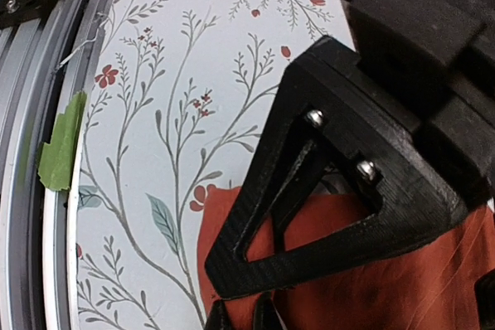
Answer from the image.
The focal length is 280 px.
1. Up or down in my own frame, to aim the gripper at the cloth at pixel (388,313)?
down
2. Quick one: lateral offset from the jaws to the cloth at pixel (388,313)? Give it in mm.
right 71
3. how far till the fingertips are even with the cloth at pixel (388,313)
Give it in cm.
0.8
